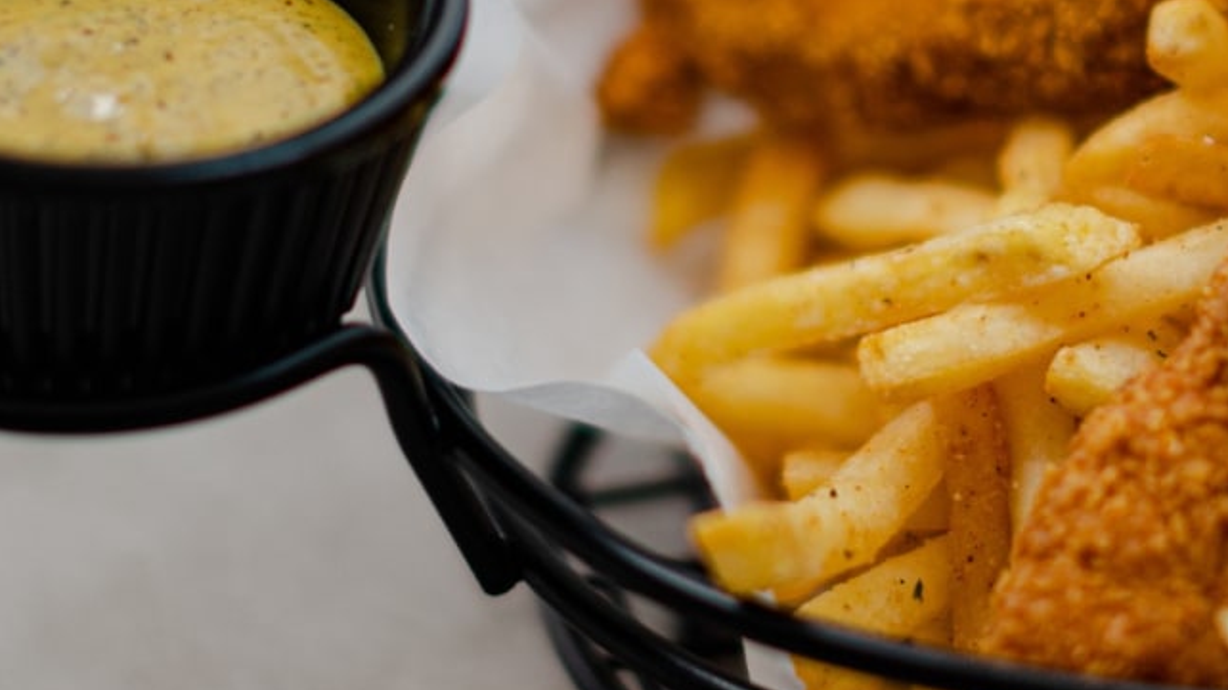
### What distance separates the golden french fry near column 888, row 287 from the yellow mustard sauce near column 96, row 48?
About 7.9 cm, straight-line.

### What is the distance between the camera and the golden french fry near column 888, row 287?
31.2 cm, roughly.

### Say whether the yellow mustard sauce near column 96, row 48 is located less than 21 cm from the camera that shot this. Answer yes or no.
no

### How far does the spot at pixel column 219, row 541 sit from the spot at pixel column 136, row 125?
Approximately 11.3 cm.

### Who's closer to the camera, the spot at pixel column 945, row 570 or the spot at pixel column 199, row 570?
the spot at pixel column 945, row 570

